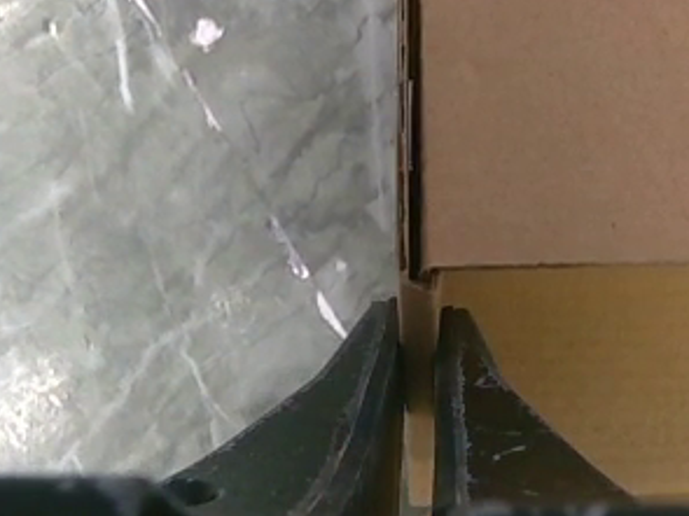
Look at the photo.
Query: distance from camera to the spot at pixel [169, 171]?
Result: 207 mm
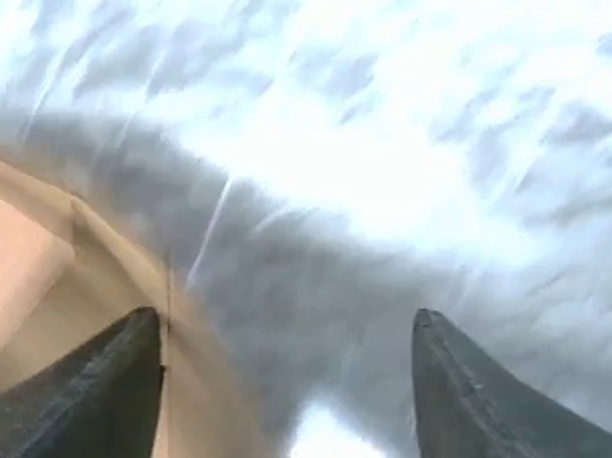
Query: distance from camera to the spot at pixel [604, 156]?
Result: 194 mm
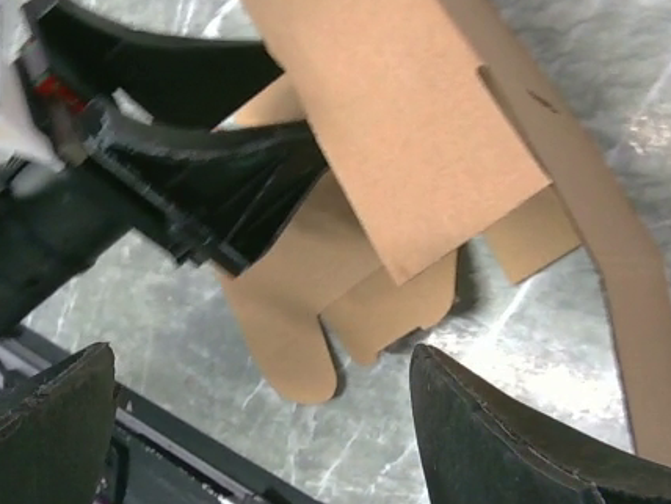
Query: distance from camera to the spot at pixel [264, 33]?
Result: 232 mm
